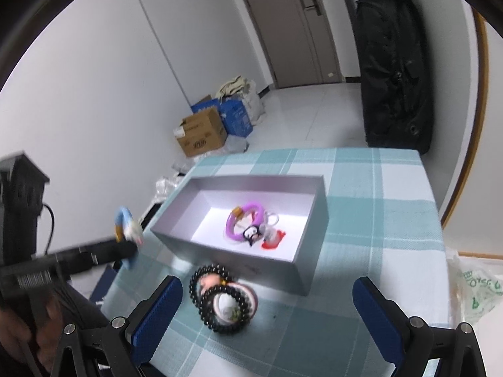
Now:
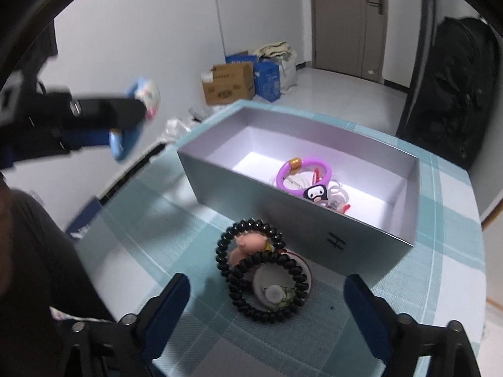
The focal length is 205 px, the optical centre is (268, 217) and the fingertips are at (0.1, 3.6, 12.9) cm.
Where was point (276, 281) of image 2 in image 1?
[227, 304]
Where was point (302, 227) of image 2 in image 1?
[236, 265]
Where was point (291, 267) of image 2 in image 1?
[233, 294]
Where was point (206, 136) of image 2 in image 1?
[169, 212]
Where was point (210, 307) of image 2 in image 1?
[194, 330]
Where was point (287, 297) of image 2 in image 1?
[237, 314]
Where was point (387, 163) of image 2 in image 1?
[301, 190]
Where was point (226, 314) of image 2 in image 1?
[205, 333]
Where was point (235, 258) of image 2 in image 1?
[201, 294]
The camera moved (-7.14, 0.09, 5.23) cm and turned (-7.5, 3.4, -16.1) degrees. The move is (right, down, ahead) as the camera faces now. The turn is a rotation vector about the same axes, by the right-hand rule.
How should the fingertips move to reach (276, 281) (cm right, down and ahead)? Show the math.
Same point in image 1: (227, 304)
Lens distortion: too large to triangulate
Depth by eye: about 13.1 cm
Right of the camera = (x - centre x) * depth / focal length = (276 - 268) * 13.1 / 205 = 0.5 cm
Down from the camera = (y - centre y) * depth / focal length = (281 - 217) * 13.1 / 205 = 4.1 cm
From the fingertips = (right, down, depth) - fingertips = (0.5, 4.1, 13.1) - (0.1, 3.6, 12.9) = (0.4, 0.5, 0.2) cm
Would the fingertips close on that exact spot? yes
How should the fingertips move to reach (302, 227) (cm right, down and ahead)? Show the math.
Same point in image 1: (236, 265)
Lens distortion: small
Corrected for the turn = (236, 265) rotated by (7.5, -3.4, 16.1) degrees = (216, 226)
Disparity in x = 216 - 302 = -86 px
Pixels from centre = 216 - 268 = -52 px
Depth = (focal length * move right - pixels from centre * move ahead) / disparity = (205 * (-7.14) - (-52) * 5.23) / (-86) = (-1463.7 - (-271.96)) / (-86) = -1191.74 / (-86) = 13.9 cm
Right of the camera = (x - centre x) * depth / focal length = (302 - 268) * 13.9 / 205 = 2.3 cm
Down from the camera = (y - centre y) * depth / focal length = (227 - 217) * 13.9 / 205 = 0.7 cm
From the fingertips = (right, down, depth) - fingertips = (2.3, 0.7, 13.9) - (0.1, 3.6, 12.9) = (2.2, -2.9, 1.0) cm
Would the fingertips close on that exact spot? no
